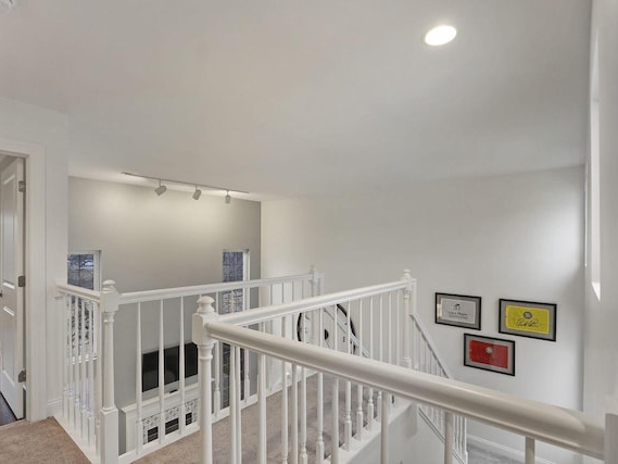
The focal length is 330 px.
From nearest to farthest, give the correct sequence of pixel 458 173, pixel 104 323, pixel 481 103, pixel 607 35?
pixel 607 35 → pixel 104 323 → pixel 481 103 → pixel 458 173

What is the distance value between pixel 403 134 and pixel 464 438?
310 cm

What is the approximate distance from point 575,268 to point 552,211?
2.24 ft

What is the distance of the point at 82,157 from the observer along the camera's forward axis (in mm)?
3437

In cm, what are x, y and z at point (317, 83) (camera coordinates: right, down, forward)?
(5, -87, 193)

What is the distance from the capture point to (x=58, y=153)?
237cm

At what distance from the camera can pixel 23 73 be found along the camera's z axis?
1.84 meters

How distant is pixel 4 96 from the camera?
82.7 inches

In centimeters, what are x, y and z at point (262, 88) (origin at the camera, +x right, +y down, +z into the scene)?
(-28, -87, 200)

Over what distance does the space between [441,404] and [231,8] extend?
154 centimetres

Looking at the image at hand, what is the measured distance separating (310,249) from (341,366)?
201 inches

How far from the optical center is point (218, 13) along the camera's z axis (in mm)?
1358

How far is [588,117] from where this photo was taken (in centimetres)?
210

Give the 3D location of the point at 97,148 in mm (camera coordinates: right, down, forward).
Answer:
(-2029, -802, 3153)

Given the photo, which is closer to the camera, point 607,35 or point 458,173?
point 607,35

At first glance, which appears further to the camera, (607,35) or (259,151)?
(259,151)

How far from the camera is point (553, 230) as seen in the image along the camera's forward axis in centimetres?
381

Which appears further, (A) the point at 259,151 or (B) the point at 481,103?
(A) the point at 259,151

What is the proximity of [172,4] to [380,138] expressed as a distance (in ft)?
6.40

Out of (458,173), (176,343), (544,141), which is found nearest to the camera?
(544,141)

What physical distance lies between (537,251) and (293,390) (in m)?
3.85

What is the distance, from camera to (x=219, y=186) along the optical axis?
5.01 m

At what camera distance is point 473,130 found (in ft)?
8.80
